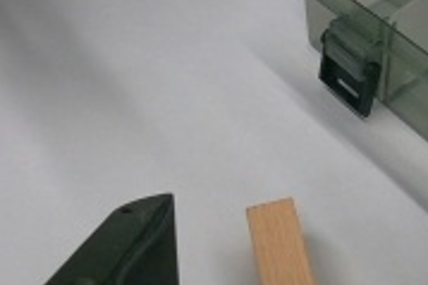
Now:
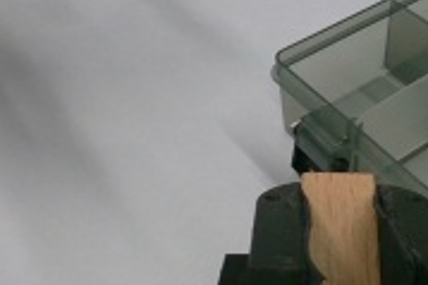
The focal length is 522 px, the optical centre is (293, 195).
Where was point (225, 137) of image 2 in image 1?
[248, 54]
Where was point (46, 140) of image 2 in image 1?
[64, 66]
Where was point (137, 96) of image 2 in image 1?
[153, 18]
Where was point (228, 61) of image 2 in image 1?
out of view
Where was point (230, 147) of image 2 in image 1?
[253, 64]
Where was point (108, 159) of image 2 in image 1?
[129, 82]
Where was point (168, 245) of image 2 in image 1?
[197, 163]
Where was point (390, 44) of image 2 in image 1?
out of view
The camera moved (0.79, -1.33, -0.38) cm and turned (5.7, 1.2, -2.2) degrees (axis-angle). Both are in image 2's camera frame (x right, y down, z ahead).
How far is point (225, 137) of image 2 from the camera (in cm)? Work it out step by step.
Same point in image 1: (248, 54)
Lens distortion: small
Corrected for the turn = (248, 54) rotated by (-5.7, -1.2, 2.2) degrees = (242, 106)
Shift in y = 106 - 137 = -31 px
Pixels from centre = 106 - 195 = -89 px
Depth = (focal length × move down - pixels from centre × move ahead) / shift = (522 × (-1.33) - (-89) × (-0.38)) / (-31) = (-694.26 - 33.82) / (-31) = -728.08 / (-31) = 23.5 cm
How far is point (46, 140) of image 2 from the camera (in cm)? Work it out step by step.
Same point in image 1: (64, 66)
Lens distortion: small
Corrected for the turn = (64, 66) rotated by (-5.7, -1.2, 2.2) degrees = (60, 110)
Shift in y = 110 - 140 = -30 px
Pixels from centre = 110 - 195 = -85 px
Depth = (focal length × move down - pixels from centre × move ahead) / shift = (522 × (-1.33) - (-85) × (-0.38)) / (-30) = (-694.26 - 32.3) / (-30) = -726.56 / (-30) = 24.2 cm
